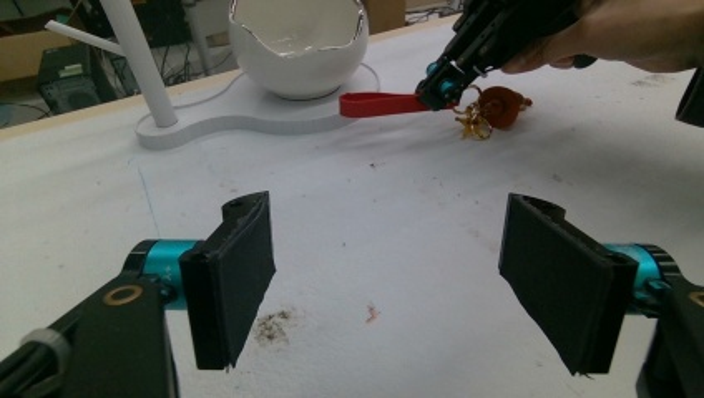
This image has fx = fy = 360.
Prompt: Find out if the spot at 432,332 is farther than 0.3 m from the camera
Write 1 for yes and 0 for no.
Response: 0

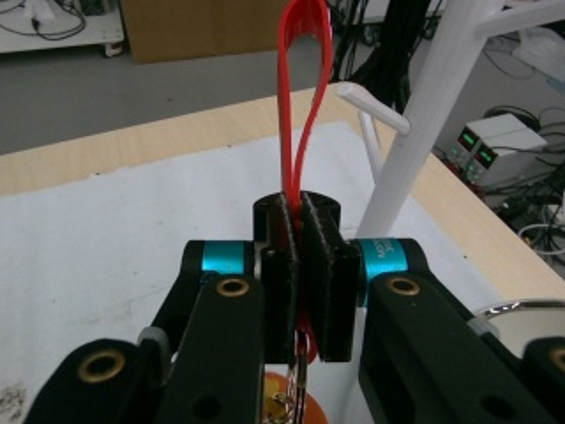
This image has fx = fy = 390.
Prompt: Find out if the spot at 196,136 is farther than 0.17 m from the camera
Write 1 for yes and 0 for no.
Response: 1

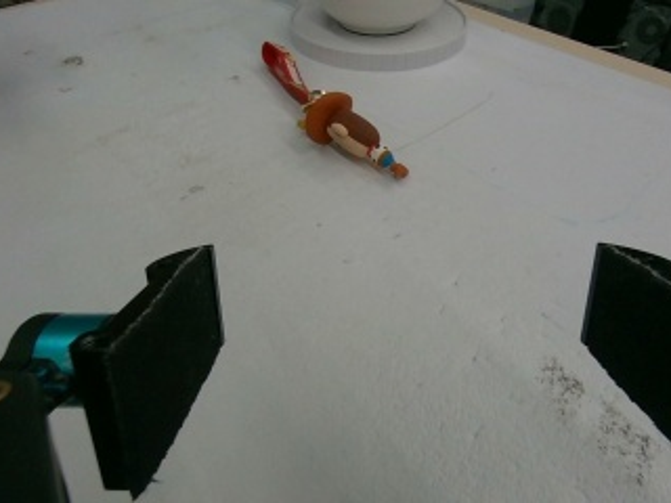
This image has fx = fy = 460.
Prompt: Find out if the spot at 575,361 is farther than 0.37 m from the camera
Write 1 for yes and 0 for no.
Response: 0

